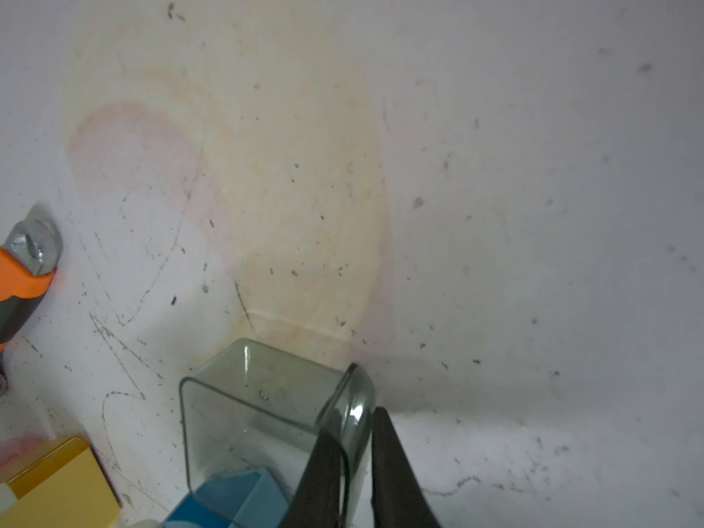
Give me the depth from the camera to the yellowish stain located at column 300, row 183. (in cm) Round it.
9

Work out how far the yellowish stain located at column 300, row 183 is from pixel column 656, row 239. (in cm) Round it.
9

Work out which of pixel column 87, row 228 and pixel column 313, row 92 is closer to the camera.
pixel column 313, row 92

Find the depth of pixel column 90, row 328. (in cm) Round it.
16

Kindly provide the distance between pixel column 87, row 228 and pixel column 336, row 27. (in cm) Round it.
14

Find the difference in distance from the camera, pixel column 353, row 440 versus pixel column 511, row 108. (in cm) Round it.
2

